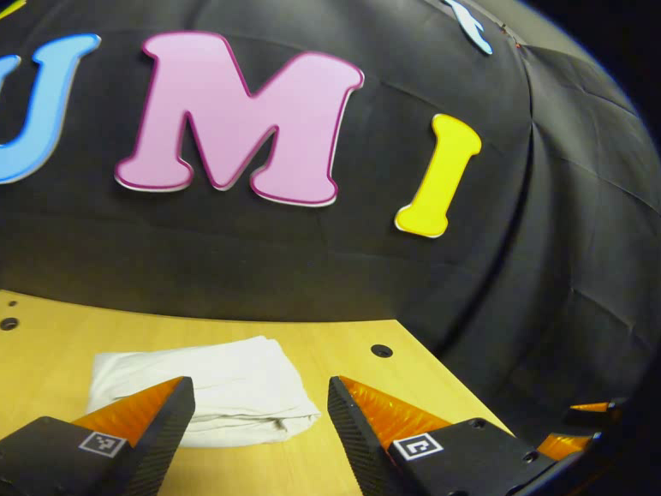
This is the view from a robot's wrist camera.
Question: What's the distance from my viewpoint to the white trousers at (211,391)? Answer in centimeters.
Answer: around 29.5 cm

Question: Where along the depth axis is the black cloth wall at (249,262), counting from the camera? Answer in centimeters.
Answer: around 47.2 cm

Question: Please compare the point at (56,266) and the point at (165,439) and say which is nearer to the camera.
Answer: the point at (165,439)

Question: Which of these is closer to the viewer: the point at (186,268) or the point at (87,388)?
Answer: the point at (87,388)

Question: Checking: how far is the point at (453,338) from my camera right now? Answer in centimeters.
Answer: around 78.3 cm

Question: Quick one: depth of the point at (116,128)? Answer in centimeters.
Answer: around 26.6 cm

